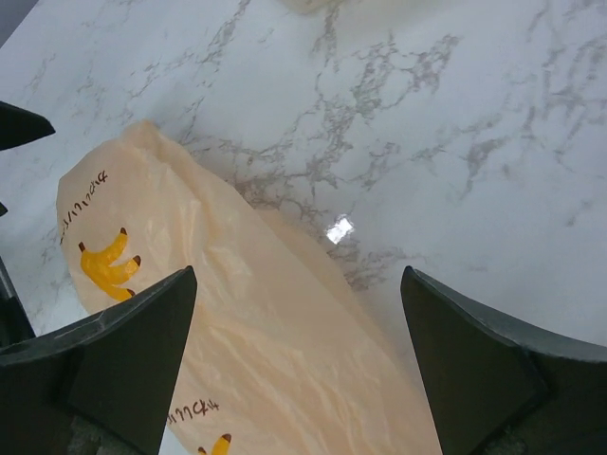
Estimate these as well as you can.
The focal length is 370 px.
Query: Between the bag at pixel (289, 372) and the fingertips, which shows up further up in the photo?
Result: The fingertips.
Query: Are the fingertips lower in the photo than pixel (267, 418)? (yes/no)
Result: No.
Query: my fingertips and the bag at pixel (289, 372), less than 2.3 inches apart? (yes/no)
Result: No.
